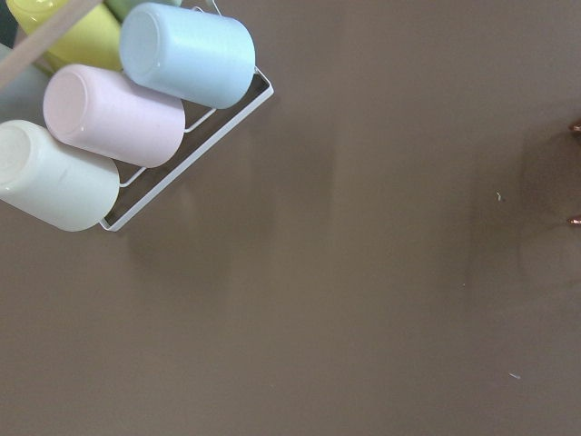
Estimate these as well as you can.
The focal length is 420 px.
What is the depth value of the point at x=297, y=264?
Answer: About 417 mm.
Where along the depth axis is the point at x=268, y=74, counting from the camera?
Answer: About 450 mm.
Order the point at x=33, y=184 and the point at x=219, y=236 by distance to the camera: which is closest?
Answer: The point at x=33, y=184.
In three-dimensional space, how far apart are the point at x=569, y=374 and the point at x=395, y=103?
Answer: About 295 mm.
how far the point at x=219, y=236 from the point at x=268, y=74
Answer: About 179 mm.
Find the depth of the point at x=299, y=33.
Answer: About 452 mm.
